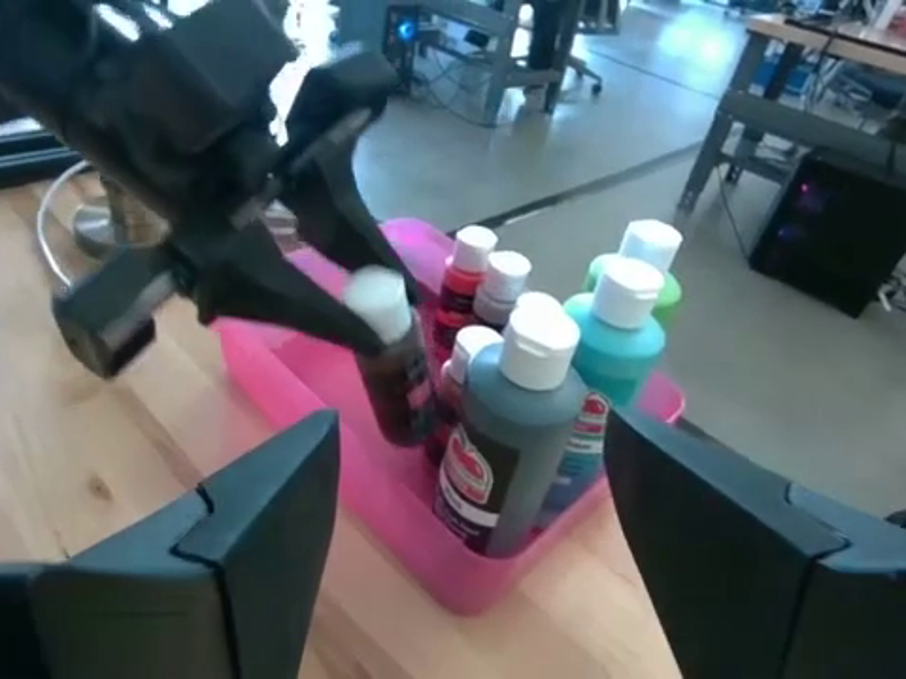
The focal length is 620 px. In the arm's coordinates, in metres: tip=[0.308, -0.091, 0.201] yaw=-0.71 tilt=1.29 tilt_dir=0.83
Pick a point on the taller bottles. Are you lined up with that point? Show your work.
Taller bottles: at (572, 387)
Spot straight below the gripper: below the image
Error right in the image ≈ 0.055 m
Error up in the image ≈ 0.106 m
Image right, in the arm's axes = (cos(yaw), sin(yaw)) = (cos(-0.71), sin(-0.71)) = (0.758, -0.652)
Image up, in the arm's axes = (-sin(yaw), cos(yaw)) = (0.652, 0.758)
Move = error right × image right + error up × image up = 0.055 × (0.758, -0.652) + 0.106 × (0.652, 0.758) = (0.111, 0.044) m
New position = tip + move = (0.308, -0.091) + (0.111, 0.044) = (0.419, -0.047) m
Length of the move = √(0.111² + 0.044²) = 0.119 m
Lined up (within 0.02 m)? 0.119 ≥ 0.02, so no
